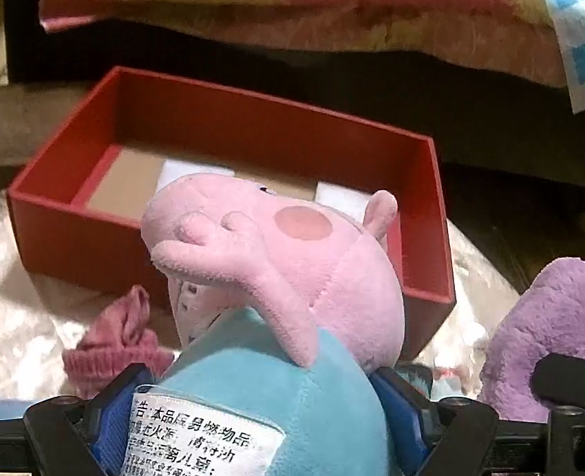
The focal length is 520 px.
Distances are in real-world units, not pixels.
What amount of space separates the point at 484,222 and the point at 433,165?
620 mm

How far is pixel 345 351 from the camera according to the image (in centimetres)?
12.8

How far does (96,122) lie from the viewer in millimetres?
399

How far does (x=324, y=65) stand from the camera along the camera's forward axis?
58.9cm

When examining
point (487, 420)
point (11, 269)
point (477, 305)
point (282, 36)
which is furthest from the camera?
point (282, 36)

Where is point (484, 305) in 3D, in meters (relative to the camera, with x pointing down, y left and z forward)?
(0.056, -0.163, 0.412)

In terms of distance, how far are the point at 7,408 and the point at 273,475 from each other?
199 millimetres

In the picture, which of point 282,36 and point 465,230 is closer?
point 282,36

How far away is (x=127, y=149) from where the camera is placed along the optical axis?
44.5 centimetres

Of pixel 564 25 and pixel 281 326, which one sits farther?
pixel 564 25

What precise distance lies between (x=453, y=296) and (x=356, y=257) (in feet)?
0.566

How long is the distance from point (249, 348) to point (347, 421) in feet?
0.095

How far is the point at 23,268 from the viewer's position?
33.0 centimetres

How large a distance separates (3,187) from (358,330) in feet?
1.316

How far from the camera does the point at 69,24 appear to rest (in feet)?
1.561

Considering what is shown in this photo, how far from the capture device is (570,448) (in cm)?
7.4

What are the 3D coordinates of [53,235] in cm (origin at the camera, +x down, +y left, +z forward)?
(-0.2, 15.1, 30.2)

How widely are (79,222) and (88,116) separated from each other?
13.0 centimetres

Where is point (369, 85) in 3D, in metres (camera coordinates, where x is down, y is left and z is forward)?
(-0.190, -0.097, 0.621)

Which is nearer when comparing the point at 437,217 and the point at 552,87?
the point at 437,217

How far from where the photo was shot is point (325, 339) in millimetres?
128

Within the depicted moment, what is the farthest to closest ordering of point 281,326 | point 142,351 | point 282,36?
1. point 282,36
2. point 142,351
3. point 281,326

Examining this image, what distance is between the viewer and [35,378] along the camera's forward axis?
276mm
